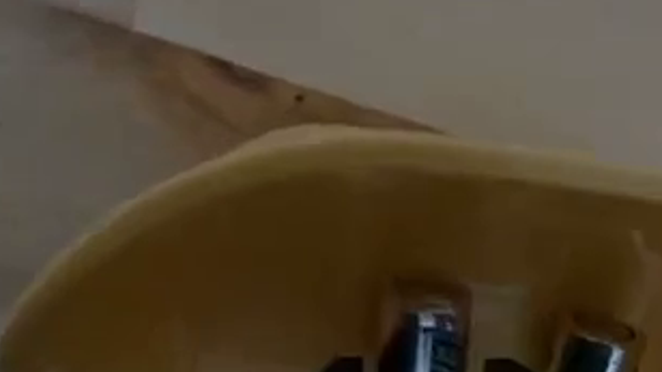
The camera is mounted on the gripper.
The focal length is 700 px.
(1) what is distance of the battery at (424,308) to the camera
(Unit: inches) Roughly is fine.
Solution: 4in
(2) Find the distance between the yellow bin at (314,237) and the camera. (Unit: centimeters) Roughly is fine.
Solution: 11cm
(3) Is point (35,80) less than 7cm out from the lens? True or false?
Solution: False
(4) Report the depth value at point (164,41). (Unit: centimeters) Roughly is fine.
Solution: 10cm
